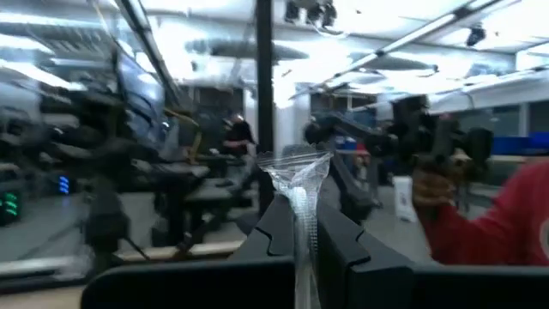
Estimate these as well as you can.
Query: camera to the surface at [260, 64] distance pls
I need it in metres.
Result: 0.67 metres
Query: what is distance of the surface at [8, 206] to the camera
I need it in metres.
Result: 4.01 metres
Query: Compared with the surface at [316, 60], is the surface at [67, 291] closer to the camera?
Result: yes
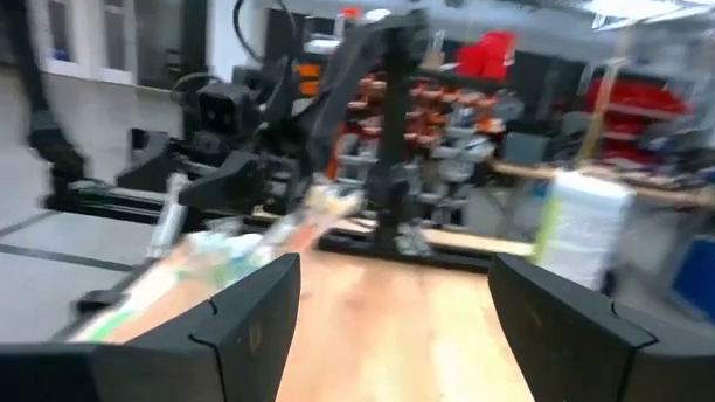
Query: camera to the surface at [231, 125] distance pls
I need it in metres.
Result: 0.37 metres
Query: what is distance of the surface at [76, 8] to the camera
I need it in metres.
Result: 4.66 metres
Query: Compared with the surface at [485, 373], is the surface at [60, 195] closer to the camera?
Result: no
